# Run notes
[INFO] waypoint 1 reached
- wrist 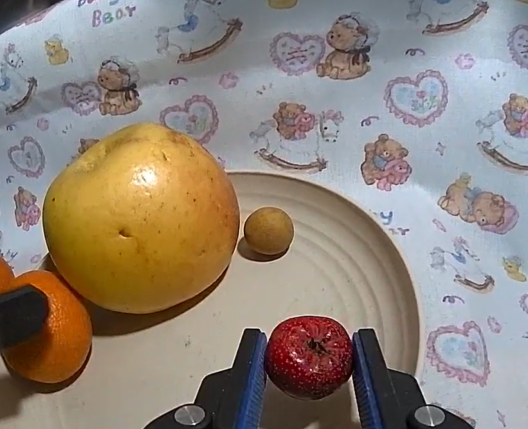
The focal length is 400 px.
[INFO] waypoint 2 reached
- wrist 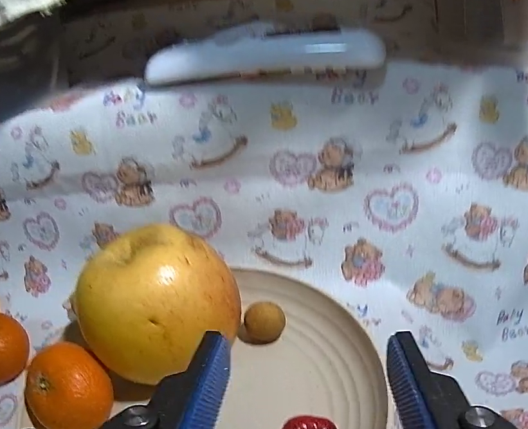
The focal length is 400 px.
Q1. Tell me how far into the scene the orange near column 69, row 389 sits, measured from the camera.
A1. 158 mm

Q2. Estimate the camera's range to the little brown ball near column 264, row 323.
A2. 217 mm

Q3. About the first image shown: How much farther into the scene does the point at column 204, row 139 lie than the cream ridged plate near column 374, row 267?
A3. 71 mm

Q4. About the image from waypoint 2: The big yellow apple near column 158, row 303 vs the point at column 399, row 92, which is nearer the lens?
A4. the big yellow apple near column 158, row 303

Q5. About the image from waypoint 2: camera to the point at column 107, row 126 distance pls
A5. 234 mm

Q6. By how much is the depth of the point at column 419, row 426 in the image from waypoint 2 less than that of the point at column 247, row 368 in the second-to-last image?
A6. 24 mm

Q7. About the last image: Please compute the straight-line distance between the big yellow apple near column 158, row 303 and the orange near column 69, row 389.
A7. 63 mm

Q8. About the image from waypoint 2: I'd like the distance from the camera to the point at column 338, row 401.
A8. 176 mm

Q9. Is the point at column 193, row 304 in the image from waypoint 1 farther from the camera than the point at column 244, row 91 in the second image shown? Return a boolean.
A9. false

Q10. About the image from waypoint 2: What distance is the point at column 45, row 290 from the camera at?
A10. 290 mm

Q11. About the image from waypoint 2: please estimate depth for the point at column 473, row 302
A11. 236 mm

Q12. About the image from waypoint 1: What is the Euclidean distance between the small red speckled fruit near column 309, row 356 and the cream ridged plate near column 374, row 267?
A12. 70 mm

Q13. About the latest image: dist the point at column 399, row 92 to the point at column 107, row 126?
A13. 180 mm

